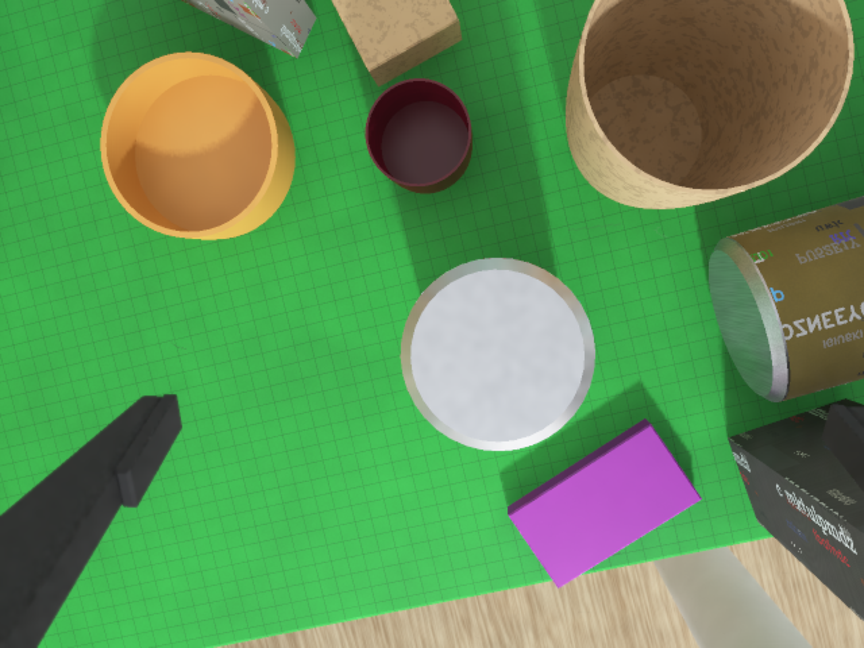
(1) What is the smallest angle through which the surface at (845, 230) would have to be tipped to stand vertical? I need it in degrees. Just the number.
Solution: 42
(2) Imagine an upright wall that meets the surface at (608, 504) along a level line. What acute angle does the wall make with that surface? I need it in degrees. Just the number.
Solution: 90
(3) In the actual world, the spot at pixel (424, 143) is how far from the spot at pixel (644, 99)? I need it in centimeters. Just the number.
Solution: 11
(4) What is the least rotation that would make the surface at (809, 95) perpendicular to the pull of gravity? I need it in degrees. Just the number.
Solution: 89
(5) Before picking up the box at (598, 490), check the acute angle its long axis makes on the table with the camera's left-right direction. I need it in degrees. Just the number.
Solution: 34
